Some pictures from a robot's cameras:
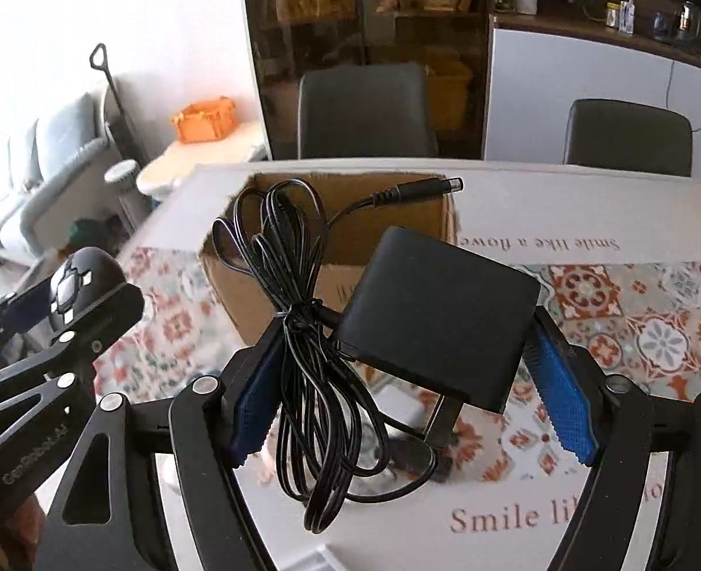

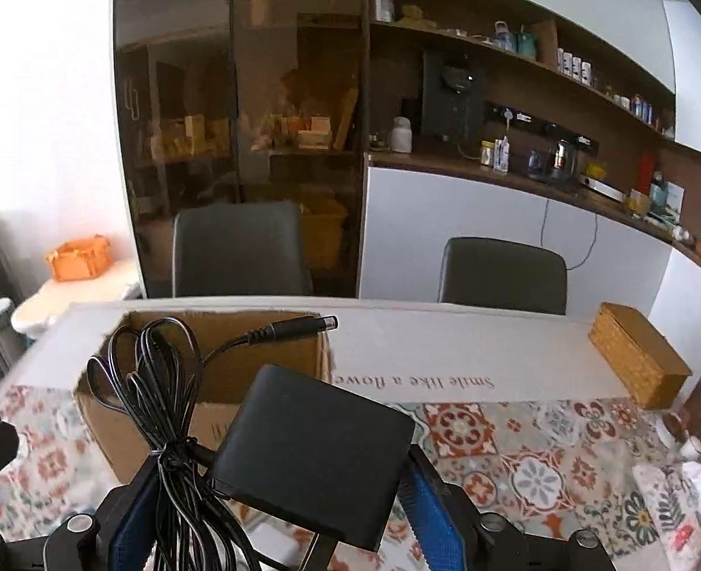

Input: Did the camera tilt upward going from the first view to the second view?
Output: Yes
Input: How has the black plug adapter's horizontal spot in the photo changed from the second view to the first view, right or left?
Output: Right
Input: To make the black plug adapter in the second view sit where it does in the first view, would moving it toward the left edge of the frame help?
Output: No
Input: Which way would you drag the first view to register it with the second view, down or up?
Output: Down
